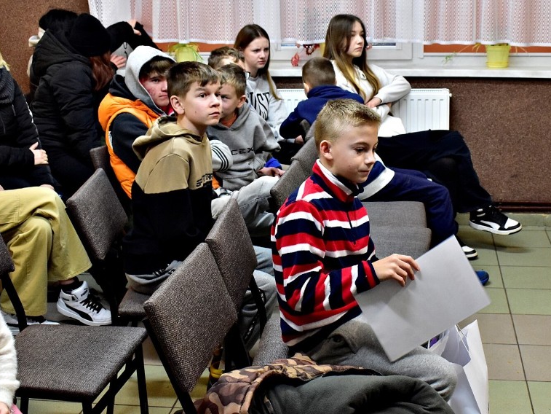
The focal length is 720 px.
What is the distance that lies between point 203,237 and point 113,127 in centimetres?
91

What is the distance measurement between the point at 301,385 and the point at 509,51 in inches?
135

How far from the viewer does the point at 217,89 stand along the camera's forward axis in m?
2.64

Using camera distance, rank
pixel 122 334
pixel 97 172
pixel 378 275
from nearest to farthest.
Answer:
pixel 378 275
pixel 122 334
pixel 97 172

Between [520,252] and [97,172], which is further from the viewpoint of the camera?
[520,252]

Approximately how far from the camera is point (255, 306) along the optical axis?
2496mm

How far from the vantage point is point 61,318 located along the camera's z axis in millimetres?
3348

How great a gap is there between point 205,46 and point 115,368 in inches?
121

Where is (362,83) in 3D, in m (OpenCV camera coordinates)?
(0.52, -0.73, 4.27)

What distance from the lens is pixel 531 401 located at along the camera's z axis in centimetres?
253

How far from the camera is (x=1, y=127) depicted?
11.0 feet

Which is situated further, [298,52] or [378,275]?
[298,52]

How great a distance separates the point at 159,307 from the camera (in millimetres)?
1670

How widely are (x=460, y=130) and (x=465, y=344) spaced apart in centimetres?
253

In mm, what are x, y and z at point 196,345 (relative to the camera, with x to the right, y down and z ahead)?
(-193, 340, 1771)

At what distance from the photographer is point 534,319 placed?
125 inches

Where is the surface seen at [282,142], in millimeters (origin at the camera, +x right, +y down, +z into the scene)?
(36, -357, 4012)

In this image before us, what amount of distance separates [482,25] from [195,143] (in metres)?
2.31

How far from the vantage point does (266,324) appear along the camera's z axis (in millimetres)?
2250

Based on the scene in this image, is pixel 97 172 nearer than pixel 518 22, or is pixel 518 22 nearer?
pixel 97 172

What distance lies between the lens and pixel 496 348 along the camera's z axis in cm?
293

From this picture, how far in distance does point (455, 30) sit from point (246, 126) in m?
1.60

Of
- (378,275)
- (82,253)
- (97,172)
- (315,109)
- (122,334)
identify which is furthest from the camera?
(315,109)
